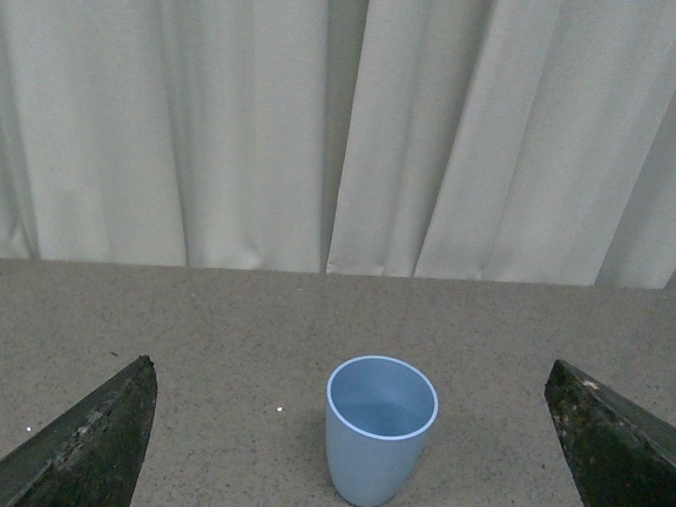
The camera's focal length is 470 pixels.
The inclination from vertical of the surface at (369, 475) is 9 deg.
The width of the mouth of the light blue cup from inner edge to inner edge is 2.9 inches.
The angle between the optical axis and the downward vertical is 61 deg.
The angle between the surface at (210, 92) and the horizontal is 90 deg.
